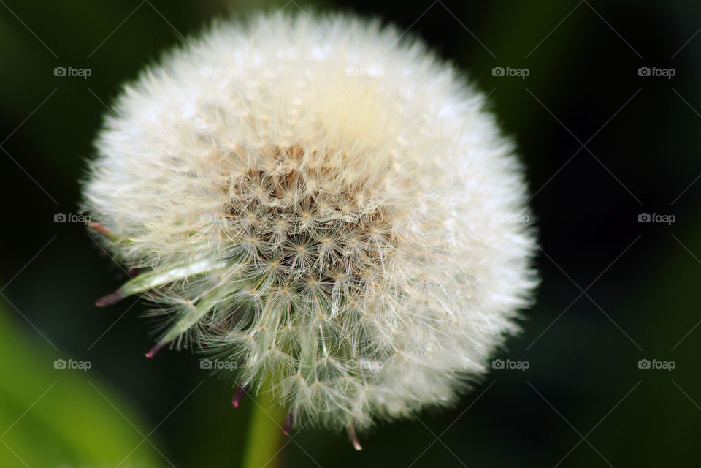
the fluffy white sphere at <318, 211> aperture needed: 4 centimetres
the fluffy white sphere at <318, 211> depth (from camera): 6 centimetres
